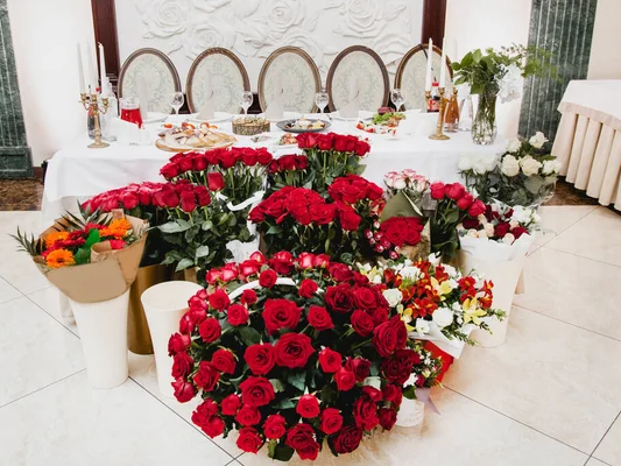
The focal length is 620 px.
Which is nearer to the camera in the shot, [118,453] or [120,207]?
[118,453]

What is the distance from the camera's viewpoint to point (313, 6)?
424 cm

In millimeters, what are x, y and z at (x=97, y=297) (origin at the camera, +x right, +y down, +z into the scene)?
(-639, 194, 1846)

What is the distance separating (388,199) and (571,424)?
0.92m

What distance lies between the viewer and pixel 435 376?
180cm

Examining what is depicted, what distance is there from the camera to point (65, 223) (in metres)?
2.03

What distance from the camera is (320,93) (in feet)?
9.58

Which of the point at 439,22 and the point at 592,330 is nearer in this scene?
the point at 592,330

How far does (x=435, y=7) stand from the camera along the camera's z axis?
429 centimetres

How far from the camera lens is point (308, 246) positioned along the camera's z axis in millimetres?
2100

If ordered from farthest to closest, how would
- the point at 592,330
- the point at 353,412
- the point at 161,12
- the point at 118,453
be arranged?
the point at 161,12 → the point at 592,330 → the point at 118,453 → the point at 353,412

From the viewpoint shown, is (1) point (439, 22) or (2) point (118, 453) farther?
(1) point (439, 22)

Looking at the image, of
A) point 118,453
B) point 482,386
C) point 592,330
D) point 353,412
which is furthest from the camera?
point 592,330

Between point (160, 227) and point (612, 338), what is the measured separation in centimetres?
173

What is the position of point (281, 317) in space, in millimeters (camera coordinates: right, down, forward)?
(-70, 203, 1484)

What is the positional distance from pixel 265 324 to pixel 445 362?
29.3 inches

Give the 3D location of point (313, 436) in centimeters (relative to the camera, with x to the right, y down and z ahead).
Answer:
(1, 48, 146)

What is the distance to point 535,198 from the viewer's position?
2397 millimetres

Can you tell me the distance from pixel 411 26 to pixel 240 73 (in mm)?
1419

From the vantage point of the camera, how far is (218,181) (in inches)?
80.4

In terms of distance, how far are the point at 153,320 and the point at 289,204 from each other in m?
0.55

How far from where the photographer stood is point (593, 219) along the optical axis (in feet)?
12.2

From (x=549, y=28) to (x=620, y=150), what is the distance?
1.37 metres
